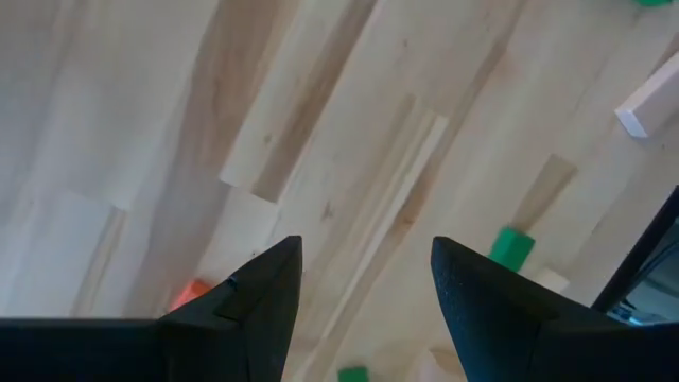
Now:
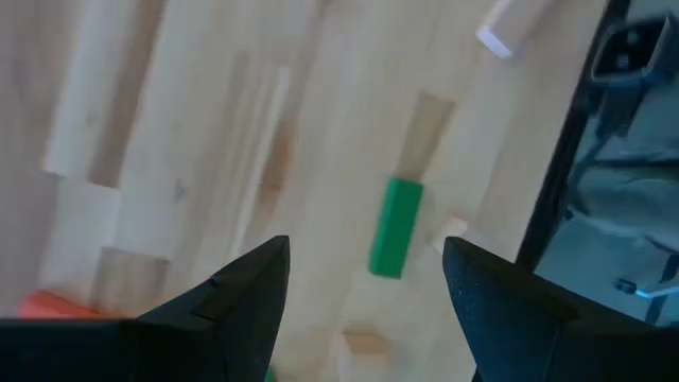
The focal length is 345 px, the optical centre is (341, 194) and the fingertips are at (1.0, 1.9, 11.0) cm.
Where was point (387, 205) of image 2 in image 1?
[494, 250]
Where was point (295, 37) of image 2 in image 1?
[458, 93]
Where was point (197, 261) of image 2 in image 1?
[327, 274]
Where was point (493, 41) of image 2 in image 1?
[632, 122]
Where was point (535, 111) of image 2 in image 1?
[647, 187]
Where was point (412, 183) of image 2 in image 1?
[523, 235]
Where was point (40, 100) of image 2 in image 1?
[228, 117]
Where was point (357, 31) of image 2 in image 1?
[512, 94]
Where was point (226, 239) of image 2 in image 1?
[355, 259]
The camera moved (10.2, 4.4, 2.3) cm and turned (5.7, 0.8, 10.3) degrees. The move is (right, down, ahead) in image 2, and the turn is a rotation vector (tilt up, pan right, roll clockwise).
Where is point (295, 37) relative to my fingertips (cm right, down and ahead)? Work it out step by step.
Same point in image 1: (458, 93)
Lens distortion: small
Without the rotation = (458, 93) rotated by (-5.7, -0.8, -10.3) degrees = (433, 111)
Parallax in x = 433 - 295 = 138 px
Pixels from centre = 433 - 341 = 92 px
Depth = (focal length · move right - pixels from centre · move ahead) / parallax = (345 · 10.2 - 92 · 2.3) / 138 = (3519 - 211.6) / 138 = 3307.4 / 138 = 24.0 cm
Right of the camera = (x - centre x) · depth / focal length = (295 - 341) · 24.0 / 345 = -3.2 cm
Down from the camera = (y - centre y) · depth / focal length = (37 - 194) · 24.0 / 345 = -10.9 cm
Offset = (right, down, depth) - fingertips = (-3.2, -10.9, 24.0) - (1.0, 1.9, 11.0) = (-4.2, -12.8, 13.0) cm
If I closed now, would that point be between the fingertips? no
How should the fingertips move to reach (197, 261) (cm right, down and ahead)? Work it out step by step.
Same point in image 1: (327, 274)
Lens distortion: small
Without the rotation = (327, 274) rotated by (-5.7, -0.8, -10.3) degrees = (340, 313)
Parallax in x = 340 - 197 = 143 px
Pixels from centre = 340 - 341 = -1 px
Depth = (focal length · move right - pixels from centre · move ahead) / parallax = (345 · 10.2 - (-1) · 2.3) / 143 = (3519 - (-2.3)) / 143 = 3521.3 / 143 = 24.6 cm
Right of the camera = (x - centre x) · depth / focal length = (197 - 341) · 24.6 / 345 = -10.3 cm
Down from the camera = (y - centre y) · depth / focal length = (261 - 194) · 24.6 / 345 = 4.8 cm
Offset = (right, down, depth) - fingertips = (-10.3, 4.8, 24.6) - (1.0, 1.9, 11.0) = (-11.3, 2.9, 13.6) cm
If I closed now, would that point be between the fingertips? no
